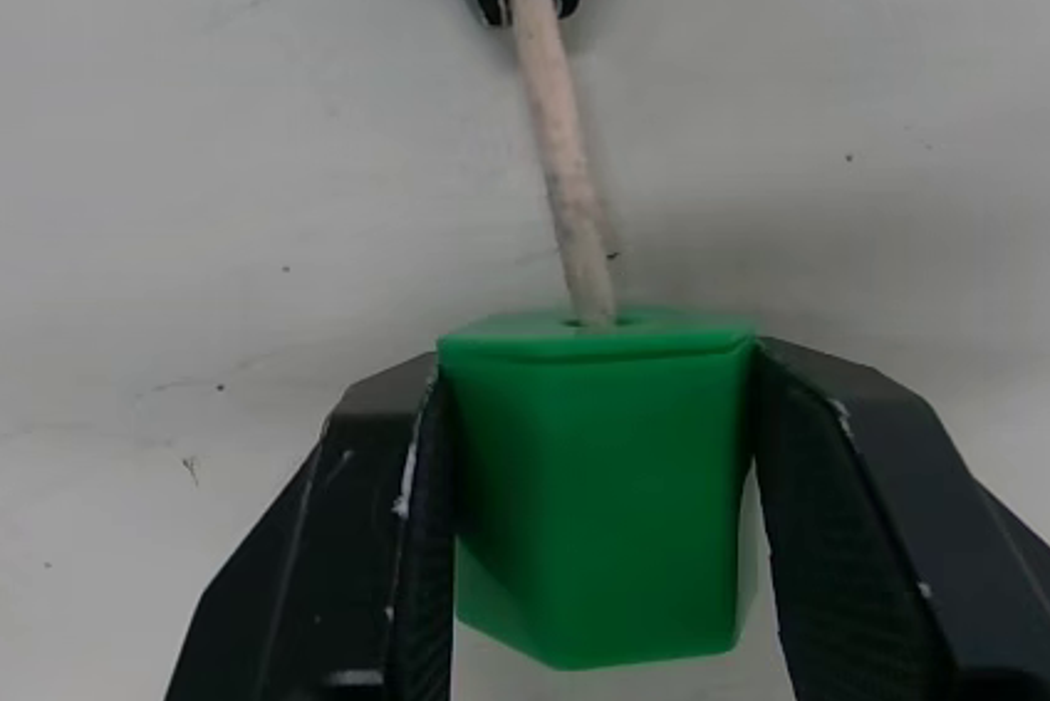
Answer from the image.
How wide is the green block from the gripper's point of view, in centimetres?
2.5
